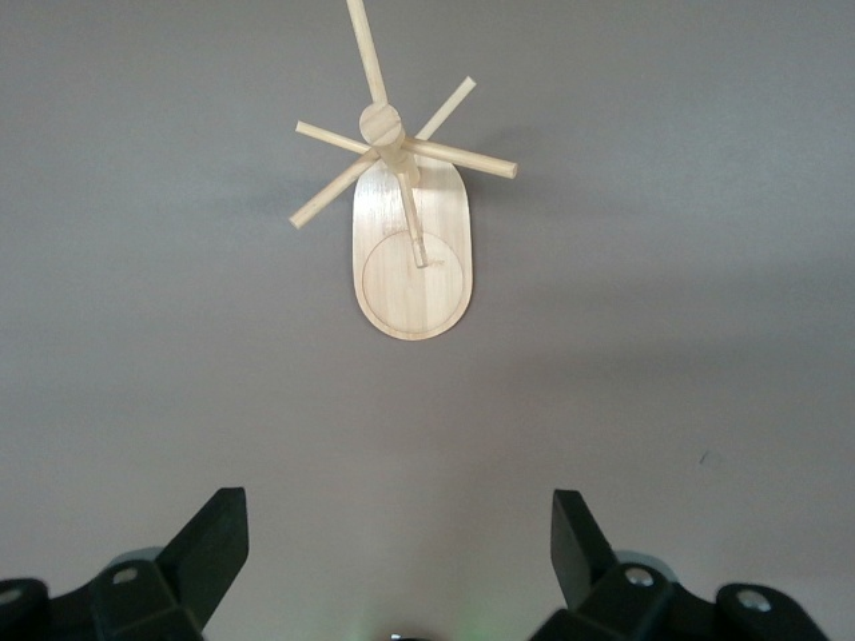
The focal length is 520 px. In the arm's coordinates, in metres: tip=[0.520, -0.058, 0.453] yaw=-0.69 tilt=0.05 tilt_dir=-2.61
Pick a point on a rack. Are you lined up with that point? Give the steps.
Rack: pixel (408, 214)
Where the gripper would land: (430, 326)
Gap right in the image ≈ -0.014 m
Gap up in the image ≈ 0.118 m
Image right, in the arm's axes = (cos(yaw), sin(yaw)) = (cos(-0.69), sin(-0.69)) = (0.771, -0.637)
Image up, in the arm's axes = (-sin(yaw), cos(yaw)) = (0.637, 0.771)
Move = gap right · image right + gap up · image up = -0.014 · (0.771, -0.637) + 0.118 · (0.637, 0.771) = (0.064, 0.100) m
New position = tip + move = (0.520, -0.058) + (0.064, 0.100) = (0.584, 0.042) m
Length of the move = √(0.064² + 0.100²) = 0.119 m
Lined up (within 0.02 m)? 0.119 ≥ 0.02, so no
